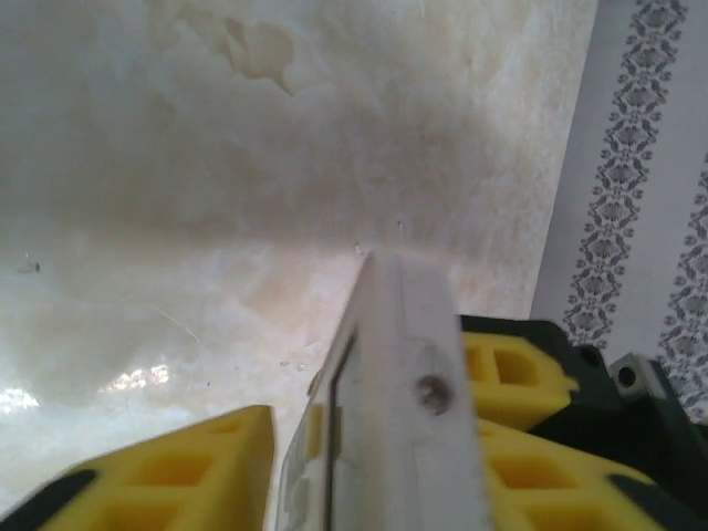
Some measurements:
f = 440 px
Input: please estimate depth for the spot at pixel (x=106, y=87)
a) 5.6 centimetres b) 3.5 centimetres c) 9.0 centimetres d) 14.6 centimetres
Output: d
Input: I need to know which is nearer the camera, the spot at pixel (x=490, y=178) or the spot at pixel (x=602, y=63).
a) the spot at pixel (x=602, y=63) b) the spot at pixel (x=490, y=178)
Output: b
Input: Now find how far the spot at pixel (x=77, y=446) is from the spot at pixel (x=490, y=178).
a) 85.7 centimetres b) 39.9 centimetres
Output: b
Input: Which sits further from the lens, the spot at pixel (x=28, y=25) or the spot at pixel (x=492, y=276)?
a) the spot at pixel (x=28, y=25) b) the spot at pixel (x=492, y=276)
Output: b
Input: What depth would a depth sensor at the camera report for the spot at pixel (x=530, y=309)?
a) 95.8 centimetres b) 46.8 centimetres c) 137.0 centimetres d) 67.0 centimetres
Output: d
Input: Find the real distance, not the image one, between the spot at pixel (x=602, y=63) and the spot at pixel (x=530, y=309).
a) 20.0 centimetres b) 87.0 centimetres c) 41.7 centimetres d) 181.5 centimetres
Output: c
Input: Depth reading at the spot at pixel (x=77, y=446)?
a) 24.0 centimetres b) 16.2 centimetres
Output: b
